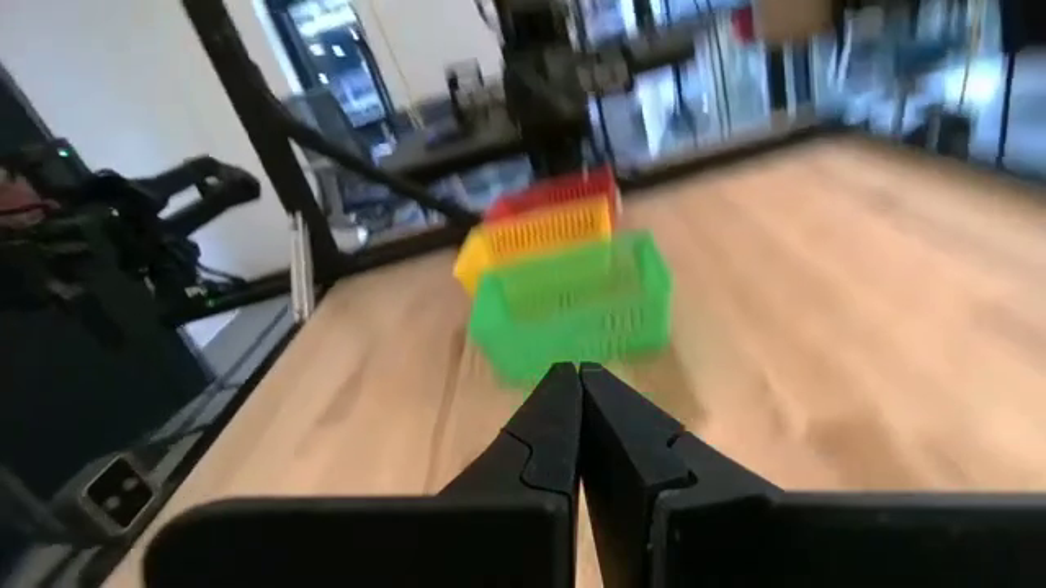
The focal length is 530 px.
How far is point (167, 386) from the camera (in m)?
2.308
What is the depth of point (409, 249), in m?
0.748
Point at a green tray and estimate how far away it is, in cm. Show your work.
Position in the image: (558, 316)
Opposite edges: (472, 336), (671, 283)
Apparent size = √((671 − 472)² + (336 − 283)²) = 206 px
Real size ≈ 14.7 cm
Depth = focal length × real size ÷ apparent size = 530 × 14.7 ÷ 206 = 37.8 cm
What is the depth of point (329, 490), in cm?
35.9
